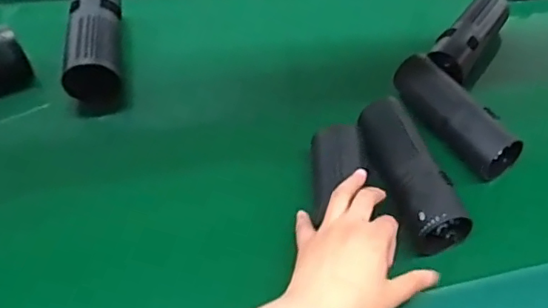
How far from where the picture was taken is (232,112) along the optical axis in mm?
692

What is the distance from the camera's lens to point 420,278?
448mm

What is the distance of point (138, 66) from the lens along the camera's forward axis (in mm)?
745

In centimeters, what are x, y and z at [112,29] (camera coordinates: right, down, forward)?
(-17.6, -14.8, 69.6)

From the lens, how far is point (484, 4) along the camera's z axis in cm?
67.8

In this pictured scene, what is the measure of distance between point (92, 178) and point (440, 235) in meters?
0.360

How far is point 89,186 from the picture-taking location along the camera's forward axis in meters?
0.628

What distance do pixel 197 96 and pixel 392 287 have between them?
379mm

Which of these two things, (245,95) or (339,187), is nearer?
(339,187)

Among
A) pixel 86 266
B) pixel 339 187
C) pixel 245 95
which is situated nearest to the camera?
pixel 339 187

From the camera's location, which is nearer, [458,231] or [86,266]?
[458,231]

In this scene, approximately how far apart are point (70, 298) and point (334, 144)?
0.293m

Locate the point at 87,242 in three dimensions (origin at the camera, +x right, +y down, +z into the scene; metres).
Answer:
(-0.172, 0.084, 0.621)

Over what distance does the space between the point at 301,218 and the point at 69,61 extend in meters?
0.310

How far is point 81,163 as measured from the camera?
0.630m

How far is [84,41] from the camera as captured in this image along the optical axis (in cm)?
66.7

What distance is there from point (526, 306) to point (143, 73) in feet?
1.713

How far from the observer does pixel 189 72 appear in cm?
74.6

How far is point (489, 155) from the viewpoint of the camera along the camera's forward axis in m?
0.523

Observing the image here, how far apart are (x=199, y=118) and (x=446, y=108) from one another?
0.956 feet

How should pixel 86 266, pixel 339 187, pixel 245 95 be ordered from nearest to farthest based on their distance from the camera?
pixel 339 187
pixel 86 266
pixel 245 95

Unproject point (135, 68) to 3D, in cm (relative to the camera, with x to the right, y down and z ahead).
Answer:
(-16.1, -11.0, 74.2)

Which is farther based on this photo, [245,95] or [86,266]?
[245,95]
